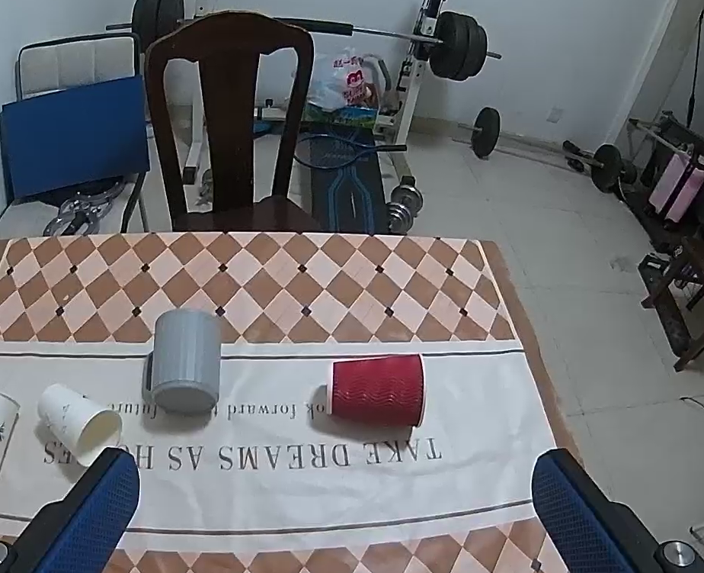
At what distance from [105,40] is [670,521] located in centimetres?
237.9

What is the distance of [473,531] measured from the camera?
475 millimetres

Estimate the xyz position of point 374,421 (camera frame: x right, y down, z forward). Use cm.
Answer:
(2.6, 15.4, 52.2)

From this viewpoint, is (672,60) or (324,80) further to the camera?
(672,60)

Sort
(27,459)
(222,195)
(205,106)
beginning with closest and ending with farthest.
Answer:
(27,459) < (205,106) < (222,195)

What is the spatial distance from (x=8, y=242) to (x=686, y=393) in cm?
231.8

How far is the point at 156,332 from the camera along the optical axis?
51.0 centimetres

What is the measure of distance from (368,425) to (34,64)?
4.513ft

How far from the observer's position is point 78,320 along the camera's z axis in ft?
1.875

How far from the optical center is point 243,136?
114.4cm

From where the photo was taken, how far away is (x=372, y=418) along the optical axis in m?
0.519

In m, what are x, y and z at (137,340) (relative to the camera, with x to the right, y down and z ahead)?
(-0.281, 0.068, 0.569)

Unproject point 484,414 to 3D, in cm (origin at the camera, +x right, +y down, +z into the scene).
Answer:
(17.5, 16.6, 58.6)

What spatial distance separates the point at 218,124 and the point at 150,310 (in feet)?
2.187

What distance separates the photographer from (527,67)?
7.720 feet

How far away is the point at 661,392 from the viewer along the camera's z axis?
5.264 feet

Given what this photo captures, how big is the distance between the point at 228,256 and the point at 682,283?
2425 mm

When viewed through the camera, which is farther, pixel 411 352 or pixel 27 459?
pixel 411 352

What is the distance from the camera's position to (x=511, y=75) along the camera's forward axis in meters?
2.385

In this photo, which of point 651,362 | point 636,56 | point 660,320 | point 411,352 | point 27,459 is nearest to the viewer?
point 27,459

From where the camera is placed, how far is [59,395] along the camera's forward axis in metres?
0.438

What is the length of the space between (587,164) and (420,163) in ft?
4.158

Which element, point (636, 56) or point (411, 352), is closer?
point (411, 352)
